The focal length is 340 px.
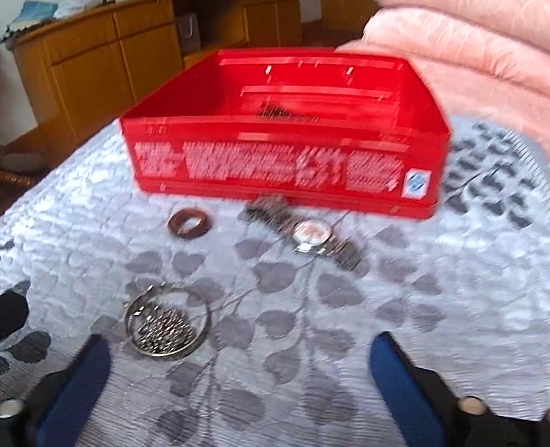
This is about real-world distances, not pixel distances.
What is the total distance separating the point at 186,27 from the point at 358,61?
5.852 feet

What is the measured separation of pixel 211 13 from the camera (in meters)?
2.081

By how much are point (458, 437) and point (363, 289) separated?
135mm

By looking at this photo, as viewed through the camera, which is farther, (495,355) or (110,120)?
(110,120)

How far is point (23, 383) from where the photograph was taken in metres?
0.144

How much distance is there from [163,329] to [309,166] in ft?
0.460

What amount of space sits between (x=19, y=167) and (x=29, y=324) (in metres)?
1.545

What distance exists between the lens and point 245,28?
212.0 cm

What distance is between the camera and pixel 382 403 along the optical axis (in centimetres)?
14.2

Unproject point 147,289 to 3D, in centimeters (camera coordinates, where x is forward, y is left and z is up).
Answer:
(20.2, 8.0, -4.1)

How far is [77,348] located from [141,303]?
0.049 meters

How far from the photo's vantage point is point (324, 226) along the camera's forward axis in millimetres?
230

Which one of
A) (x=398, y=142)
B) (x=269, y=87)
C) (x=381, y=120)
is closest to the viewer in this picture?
(x=398, y=142)

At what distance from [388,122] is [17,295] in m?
0.382

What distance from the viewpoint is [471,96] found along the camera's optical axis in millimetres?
639

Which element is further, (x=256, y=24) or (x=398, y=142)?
(x=256, y=24)

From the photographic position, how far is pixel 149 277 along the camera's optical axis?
0.687ft

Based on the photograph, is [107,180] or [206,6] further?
[206,6]

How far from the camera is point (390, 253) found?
0.216 meters

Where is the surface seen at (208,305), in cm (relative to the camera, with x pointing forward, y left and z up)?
(19.2, 3.8, -4.7)

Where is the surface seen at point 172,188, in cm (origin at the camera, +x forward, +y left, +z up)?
(27.2, 8.3, 2.9)

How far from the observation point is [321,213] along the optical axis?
25.0 centimetres

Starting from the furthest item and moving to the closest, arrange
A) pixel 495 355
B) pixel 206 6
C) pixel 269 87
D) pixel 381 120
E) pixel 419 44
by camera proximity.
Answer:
1. pixel 206 6
2. pixel 419 44
3. pixel 269 87
4. pixel 381 120
5. pixel 495 355
